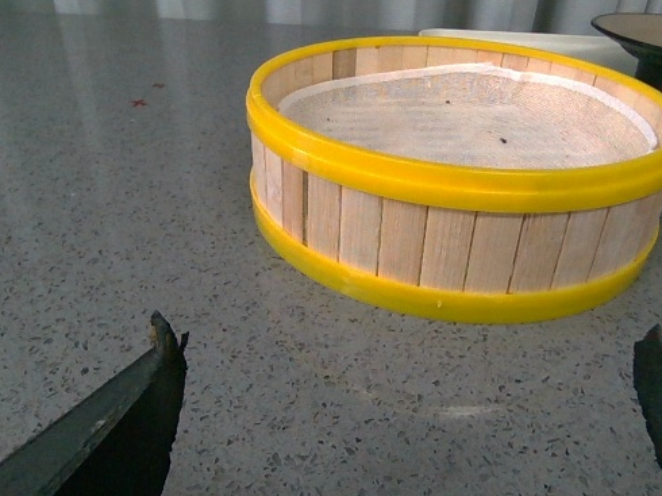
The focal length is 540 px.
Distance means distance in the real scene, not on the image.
Operator: how far is it point (607, 130) to point (364, 492)
Robot: Best guess: 26.0 centimeters.
Operator: I'm trying to figure out how much farther back point (391, 318) is than point (156, 450). Any idea?
Robot: Point (391, 318) is farther by 13.6 centimeters.
Operator: Point (364, 492) and point (538, 164): which is further from the camera?
Robot: point (538, 164)
Operator: Report the depth value at point (607, 130).
Robot: 31.2 centimeters or so.
Operator: Work out how far point (391, 318) is from point (538, 164).
Robot: Around 13.3 centimeters.
Operator: Which is farther out, point (253, 253) or point (64, 95)?
Robot: It's point (64, 95).
